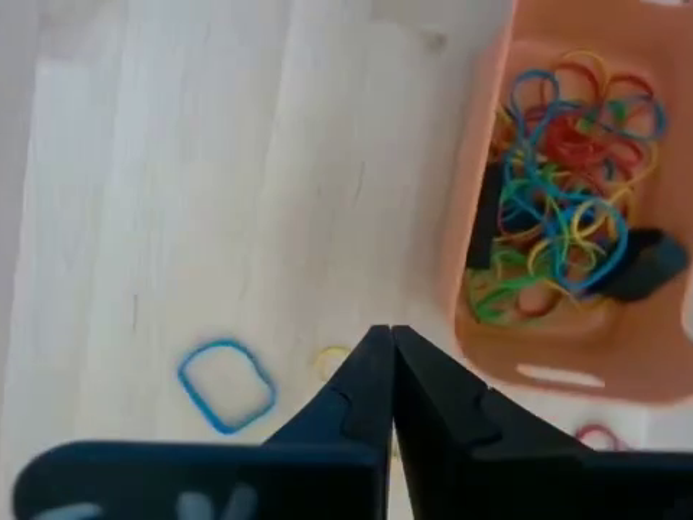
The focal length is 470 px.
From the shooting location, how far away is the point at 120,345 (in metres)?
0.28

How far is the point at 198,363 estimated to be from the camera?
11.32 inches

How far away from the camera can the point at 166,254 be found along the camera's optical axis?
11.01 inches

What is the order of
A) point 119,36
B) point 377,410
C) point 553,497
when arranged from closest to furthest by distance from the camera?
1. point 553,497
2. point 377,410
3. point 119,36

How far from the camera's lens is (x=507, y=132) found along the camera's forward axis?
27.7 centimetres

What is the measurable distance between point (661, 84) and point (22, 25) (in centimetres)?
37.5

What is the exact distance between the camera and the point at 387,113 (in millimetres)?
284

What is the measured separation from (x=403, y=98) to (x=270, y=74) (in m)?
0.08

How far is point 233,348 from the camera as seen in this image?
289mm

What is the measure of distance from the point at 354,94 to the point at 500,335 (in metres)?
0.17

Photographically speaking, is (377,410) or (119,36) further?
(119,36)

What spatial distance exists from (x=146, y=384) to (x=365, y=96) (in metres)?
0.22

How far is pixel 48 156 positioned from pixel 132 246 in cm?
7.0

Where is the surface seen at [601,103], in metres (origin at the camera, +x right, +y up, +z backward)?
(0.152, 0.094, -0.284)

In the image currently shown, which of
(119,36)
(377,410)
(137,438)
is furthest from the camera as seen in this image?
(137,438)

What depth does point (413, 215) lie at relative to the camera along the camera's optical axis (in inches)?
11.45

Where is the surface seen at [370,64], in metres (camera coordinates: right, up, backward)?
(0.014, 0.117, -0.280)

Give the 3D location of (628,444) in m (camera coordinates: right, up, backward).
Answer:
(0.191, -0.125, -0.319)

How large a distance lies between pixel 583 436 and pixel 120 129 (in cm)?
35.4

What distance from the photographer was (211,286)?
0.931 ft

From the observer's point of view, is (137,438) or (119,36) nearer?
(119,36)

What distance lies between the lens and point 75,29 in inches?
10.35

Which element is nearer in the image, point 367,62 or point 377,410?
point 377,410
